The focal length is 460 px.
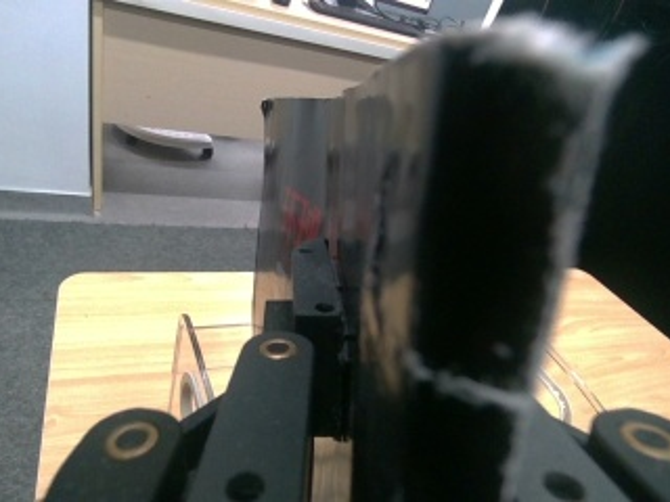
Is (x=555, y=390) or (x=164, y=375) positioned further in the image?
(x=555, y=390)

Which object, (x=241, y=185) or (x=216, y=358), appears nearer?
(x=216, y=358)

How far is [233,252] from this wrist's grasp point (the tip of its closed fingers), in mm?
1458

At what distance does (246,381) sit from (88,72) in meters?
1.444

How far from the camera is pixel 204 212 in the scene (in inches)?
65.72

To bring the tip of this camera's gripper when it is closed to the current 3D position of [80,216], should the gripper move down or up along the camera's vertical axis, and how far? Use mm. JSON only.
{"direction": "up", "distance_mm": 123}

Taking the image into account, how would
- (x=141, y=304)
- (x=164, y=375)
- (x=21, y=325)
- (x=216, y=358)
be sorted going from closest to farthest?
(x=216, y=358) → (x=164, y=375) → (x=141, y=304) → (x=21, y=325)

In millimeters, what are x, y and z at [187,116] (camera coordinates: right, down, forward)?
(-479, -437, 1431)

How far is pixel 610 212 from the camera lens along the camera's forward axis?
1628 mm

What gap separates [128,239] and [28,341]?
480 millimetres

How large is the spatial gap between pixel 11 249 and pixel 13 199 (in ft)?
0.688

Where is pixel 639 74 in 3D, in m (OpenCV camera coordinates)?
(0.918, -0.537, 1.458)

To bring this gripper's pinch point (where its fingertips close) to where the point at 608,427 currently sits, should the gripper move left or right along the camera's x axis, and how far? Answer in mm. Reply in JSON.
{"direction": "right", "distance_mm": 37}

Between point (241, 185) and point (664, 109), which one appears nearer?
point (664, 109)

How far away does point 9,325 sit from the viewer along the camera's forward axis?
104.3 cm

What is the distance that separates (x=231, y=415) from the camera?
60 mm

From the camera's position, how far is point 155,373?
0.378 meters

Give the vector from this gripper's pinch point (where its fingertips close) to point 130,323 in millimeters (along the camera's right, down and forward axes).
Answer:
(-192, 61, 299)

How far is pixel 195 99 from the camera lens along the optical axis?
4.614ft

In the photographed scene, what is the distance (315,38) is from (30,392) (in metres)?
1.237

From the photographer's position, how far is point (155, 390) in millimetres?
366

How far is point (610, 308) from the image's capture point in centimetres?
72.7

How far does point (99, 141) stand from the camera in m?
1.348

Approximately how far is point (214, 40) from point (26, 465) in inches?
46.36

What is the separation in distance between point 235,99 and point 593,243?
4.404 feet

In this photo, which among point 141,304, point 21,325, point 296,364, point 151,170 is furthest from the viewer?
point 151,170

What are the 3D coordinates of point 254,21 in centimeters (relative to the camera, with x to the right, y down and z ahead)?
(-23.7, -67.1, 130.7)
